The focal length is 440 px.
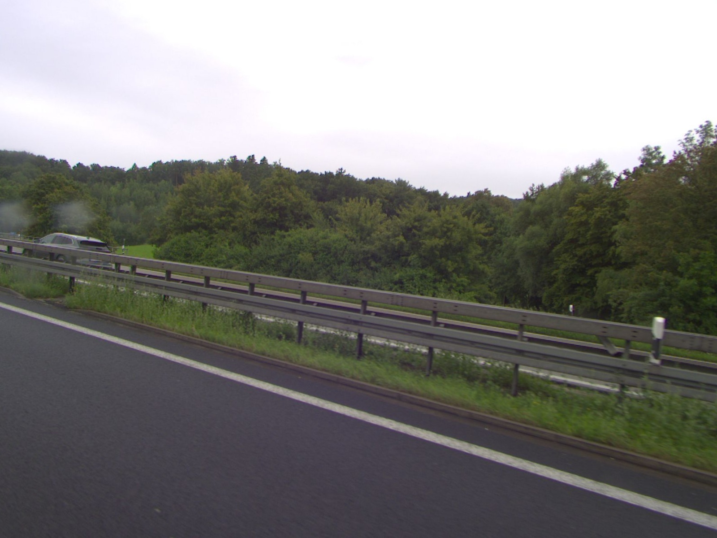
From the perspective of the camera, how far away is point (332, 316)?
778cm

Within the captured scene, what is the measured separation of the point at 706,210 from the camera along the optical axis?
21.8m

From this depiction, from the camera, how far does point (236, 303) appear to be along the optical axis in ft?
28.9

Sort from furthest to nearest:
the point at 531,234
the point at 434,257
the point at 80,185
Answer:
the point at 80,185 > the point at 531,234 > the point at 434,257

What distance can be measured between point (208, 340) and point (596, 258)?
1346 inches

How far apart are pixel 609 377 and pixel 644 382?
37 cm

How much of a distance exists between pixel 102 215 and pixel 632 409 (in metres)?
58.9

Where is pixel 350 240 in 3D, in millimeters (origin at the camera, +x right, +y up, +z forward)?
(-538, 1801, 29747)

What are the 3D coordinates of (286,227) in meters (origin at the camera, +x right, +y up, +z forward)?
(-6.30, 3.49, 38.38)

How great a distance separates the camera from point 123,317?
31.1 ft

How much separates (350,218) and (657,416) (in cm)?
2656

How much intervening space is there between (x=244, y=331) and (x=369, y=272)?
61.9 feet

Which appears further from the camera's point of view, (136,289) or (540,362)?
(136,289)

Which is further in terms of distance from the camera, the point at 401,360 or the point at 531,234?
the point at 531,234

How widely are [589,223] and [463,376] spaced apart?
115 ft

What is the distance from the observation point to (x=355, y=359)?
752 centimetres

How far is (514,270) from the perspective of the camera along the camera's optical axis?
50.6 metres

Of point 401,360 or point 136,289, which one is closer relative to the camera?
point 401,360

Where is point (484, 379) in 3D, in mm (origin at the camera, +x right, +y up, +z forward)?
(1909, -1621, 6794)

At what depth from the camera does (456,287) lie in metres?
25.6

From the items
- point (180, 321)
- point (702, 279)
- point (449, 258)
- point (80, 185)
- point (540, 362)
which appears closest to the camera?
point (540, 362)

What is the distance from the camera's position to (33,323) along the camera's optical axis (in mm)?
7812

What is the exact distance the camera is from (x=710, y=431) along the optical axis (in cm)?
511
